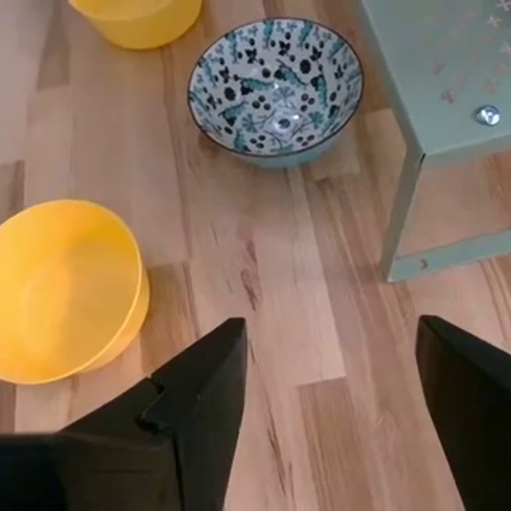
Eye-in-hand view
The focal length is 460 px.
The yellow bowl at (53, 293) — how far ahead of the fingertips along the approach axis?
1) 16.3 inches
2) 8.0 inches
2) 8.0 inches
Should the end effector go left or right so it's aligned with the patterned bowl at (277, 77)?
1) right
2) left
2) left
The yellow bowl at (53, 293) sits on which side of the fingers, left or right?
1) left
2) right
1) left
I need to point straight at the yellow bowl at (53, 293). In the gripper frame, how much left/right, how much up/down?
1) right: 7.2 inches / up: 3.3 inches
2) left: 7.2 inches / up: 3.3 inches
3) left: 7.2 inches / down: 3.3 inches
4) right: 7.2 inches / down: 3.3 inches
3) left: 7.2 inches / down: 3.3 inches
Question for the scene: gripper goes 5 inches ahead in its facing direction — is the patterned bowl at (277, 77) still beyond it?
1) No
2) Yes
2) Yes
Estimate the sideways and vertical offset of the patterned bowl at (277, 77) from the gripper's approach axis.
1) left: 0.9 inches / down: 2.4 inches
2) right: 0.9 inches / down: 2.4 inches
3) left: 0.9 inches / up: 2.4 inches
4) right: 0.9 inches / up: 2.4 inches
3) left: 0.9 inches / up: 2.4 inches
